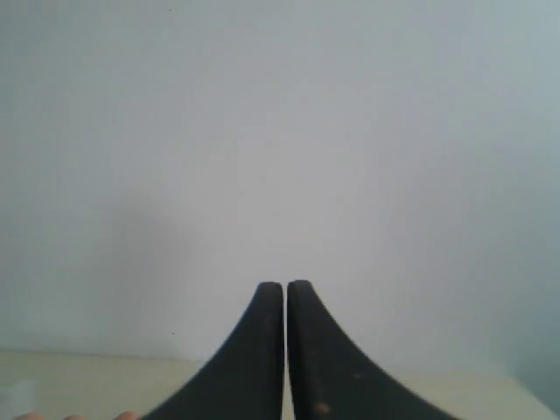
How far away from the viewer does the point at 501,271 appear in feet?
2.167

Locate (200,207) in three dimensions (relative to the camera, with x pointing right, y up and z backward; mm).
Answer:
(-113, -21, -630)

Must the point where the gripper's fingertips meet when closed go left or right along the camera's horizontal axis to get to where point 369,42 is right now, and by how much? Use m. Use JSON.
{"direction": "right", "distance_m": 0.122}

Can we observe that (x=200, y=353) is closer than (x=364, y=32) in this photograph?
No

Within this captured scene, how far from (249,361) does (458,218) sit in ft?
2.057

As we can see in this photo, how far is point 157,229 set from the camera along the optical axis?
0.636 metres

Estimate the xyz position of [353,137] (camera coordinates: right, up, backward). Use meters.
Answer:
(0.108, 0.080, -0.616)

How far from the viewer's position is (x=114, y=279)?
0.651m

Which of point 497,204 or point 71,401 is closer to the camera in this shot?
point 71,401

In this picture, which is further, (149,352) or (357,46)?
(149,352)

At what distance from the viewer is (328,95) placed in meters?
0.603

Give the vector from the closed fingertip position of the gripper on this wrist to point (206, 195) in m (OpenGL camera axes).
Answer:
(-0.107, 0.031, -0.507)

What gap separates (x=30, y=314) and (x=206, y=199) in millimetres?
327

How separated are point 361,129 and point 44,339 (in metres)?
0.576

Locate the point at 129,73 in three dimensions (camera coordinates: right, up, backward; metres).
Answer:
(-0.201, 0.164, -0.589)

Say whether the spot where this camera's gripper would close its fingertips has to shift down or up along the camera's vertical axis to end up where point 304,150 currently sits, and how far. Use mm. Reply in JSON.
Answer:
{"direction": "up", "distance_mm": 95}

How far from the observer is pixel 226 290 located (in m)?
0.657

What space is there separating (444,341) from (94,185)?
581 mm

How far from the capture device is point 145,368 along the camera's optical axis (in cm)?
64.9

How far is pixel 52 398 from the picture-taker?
1.835 feet

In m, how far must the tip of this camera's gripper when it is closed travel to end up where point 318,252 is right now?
0.535

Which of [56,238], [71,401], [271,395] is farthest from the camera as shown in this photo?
[56,238]

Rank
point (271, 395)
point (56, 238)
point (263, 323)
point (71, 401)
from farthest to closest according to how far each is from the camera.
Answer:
point (56, 238) → point (71, 401) → point (263, 323) → point (271, 395)

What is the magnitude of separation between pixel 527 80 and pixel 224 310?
0.549 meters

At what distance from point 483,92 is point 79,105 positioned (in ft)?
1.842

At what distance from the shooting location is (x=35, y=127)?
60.3cm

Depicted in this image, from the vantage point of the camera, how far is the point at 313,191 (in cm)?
63.0
